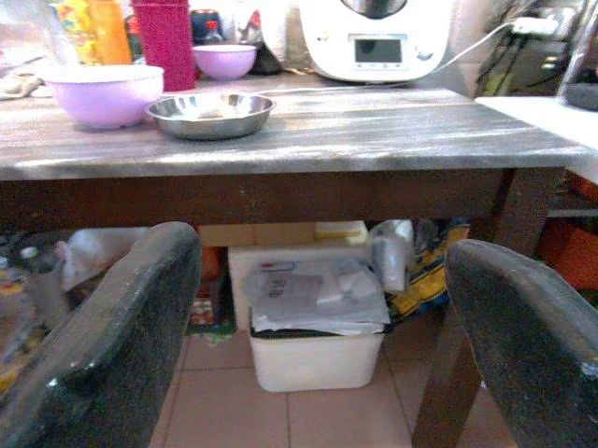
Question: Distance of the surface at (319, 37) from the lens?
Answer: 0.744 meters

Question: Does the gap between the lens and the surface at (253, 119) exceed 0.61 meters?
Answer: No

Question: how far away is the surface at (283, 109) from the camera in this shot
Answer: 0.572 meters

